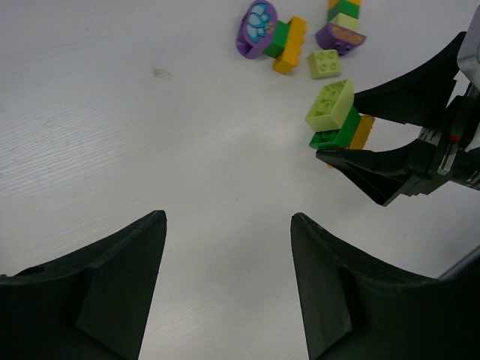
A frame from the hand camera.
### Measuring x from the photo's centre, increasing to the right, is the light green brick near (324, 61)'s horizontal error negative or positive?
1: negative 2: positive
2

### From which side should air be blown at the light green brick near (324, 61) to move it toward the photo's middle, left or right?
1: right 2: left
1

